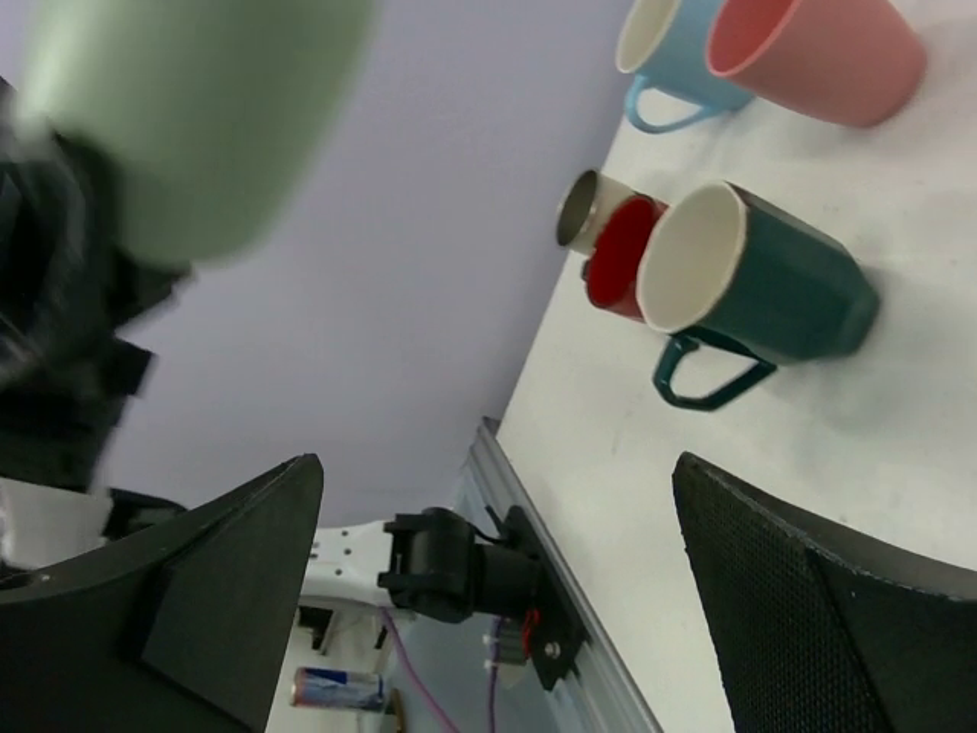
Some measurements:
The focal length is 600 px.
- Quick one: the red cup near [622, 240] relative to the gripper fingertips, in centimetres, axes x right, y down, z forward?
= (9.6, -12.4, 32.0)
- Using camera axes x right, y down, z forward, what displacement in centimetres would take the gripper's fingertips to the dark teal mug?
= (11.5, -6.4, 13.4)
